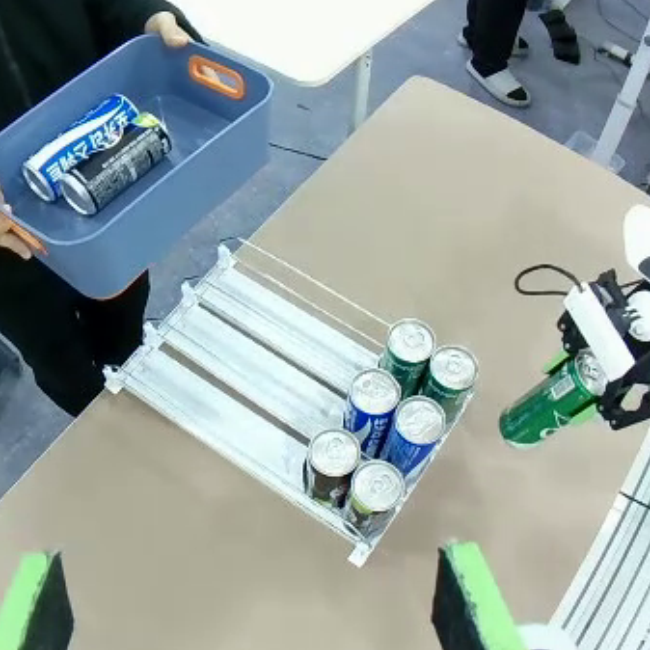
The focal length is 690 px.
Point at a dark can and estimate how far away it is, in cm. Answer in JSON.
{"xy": [110, 170], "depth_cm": 69.1}
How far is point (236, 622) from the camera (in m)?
0.712
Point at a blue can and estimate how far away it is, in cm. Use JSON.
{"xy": [99, 132], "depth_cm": 69.9}
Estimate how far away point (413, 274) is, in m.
0.920
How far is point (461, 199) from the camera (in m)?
0.983
